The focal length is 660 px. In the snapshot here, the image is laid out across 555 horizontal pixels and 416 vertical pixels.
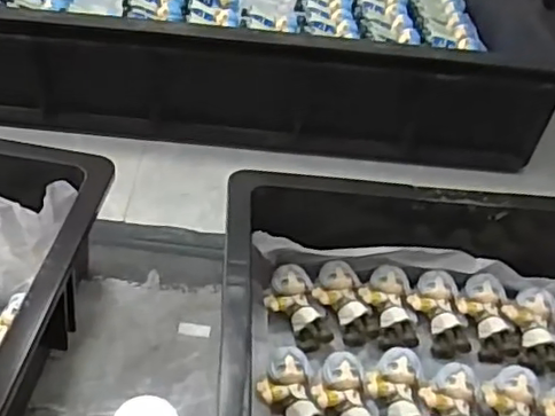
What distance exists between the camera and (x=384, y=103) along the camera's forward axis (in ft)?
1.950

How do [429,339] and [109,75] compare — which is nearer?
[429,339]

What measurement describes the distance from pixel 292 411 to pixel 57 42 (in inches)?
13.64

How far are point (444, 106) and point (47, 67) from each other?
0.351m

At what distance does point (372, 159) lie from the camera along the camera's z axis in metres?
0.636

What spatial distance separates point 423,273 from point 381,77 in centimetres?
17.5

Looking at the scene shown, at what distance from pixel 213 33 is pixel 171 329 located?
0.241m

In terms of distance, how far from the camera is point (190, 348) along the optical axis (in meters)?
0.454

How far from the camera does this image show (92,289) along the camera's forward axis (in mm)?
479

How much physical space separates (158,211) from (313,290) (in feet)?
0.505

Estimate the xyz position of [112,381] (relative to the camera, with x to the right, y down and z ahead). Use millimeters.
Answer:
(-109, 113, 432)

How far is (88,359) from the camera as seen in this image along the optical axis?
1.442 feet

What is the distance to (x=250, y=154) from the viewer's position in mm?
612

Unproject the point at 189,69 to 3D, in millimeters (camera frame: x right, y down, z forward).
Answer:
(-76, -120, 557)

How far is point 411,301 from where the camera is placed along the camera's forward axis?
0.491 m

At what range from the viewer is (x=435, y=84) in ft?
1.885

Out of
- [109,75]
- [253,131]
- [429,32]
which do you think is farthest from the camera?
[429,32]

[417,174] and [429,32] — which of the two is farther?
[429,32]

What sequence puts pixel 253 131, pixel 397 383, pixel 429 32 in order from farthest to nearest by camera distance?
1. pixel 429 32
2. pixel 253 131
3. pixel 397 383

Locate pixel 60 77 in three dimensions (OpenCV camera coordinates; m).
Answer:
(-0.193, -0.116, 0.561)

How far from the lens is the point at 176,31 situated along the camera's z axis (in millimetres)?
527

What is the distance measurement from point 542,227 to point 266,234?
263mm

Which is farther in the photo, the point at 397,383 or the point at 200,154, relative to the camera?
the point at 200,154
